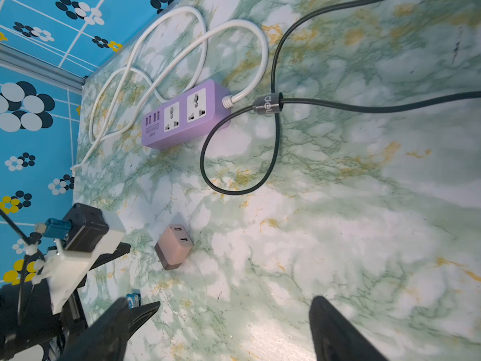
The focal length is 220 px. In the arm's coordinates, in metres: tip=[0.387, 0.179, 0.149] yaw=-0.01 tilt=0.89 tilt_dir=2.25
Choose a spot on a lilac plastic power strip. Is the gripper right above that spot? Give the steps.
Lilac plastic power strip: at (186, 115)
Spot straight below the gripper: (310, 266)
Error right in the picture: about -0.135 m
Error up in the picture: about 0.168 m
Picture right, in the arm's axes = (cos(yaw), sin(yaw)) = (cos(-0.01), sin(-0.01)) = (1.000, -0.010)
Picture up, in the arm's axes = (-sin(yaw), cos(yaw)) = (0.010, 1.000)
Move = error right * picture right + error up * picture up = -0.135 * (1.000, -0.010) + 0.168 * (0.010, 1.000) = (-0.133, 0.169) m
Goal = tip + move = (0.387, 0.179) + (-0.133, 0.169) = (0.254, 0.348) m
Length of the move = sqrt((-0.133)^2 + 0.169^2) = 0.215 m
Lined up (within 0.02 m)? 0.215 >= 0.02, so no
